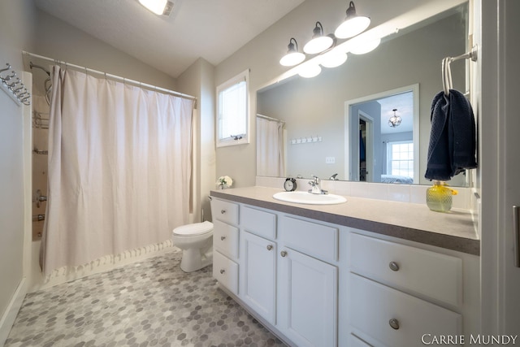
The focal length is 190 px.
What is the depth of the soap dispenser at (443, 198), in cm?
85.5
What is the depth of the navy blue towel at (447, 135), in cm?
69.4
